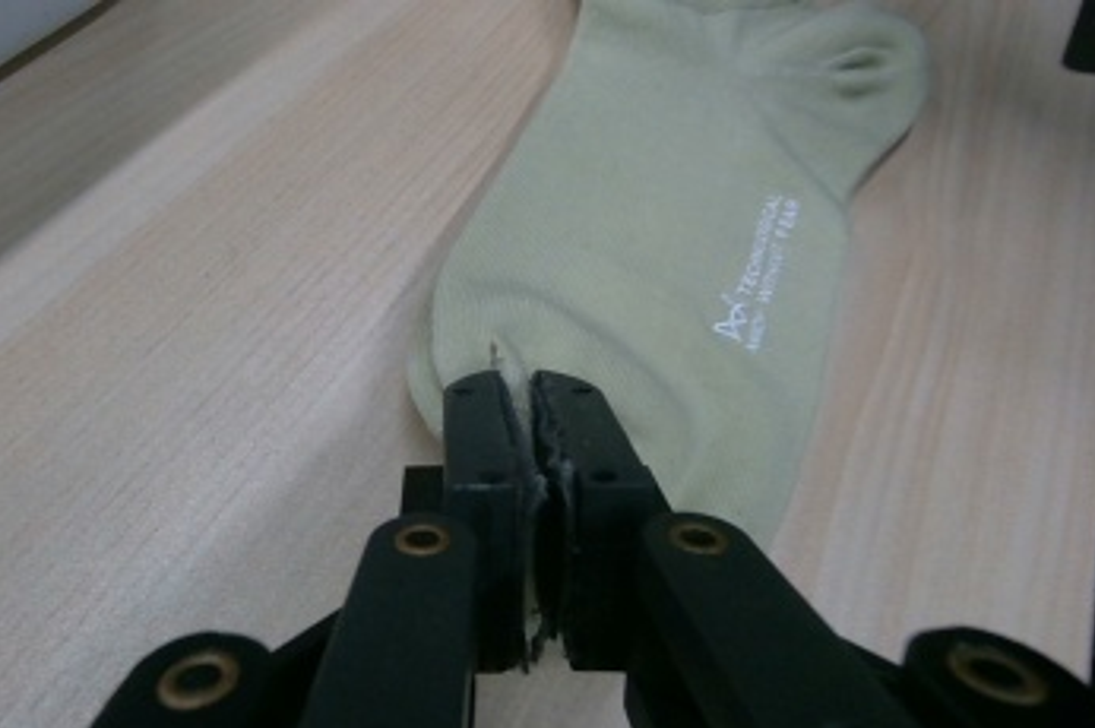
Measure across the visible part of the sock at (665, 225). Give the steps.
Real size ≈ 8.0 cm
Endpoints: (501, 170), (837, 283)
Size in the image = √((837 − 501)² + (283 − 170)²) = 354 px
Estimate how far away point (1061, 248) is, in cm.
18.2
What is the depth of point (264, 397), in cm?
12.1
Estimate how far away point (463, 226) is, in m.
0.143
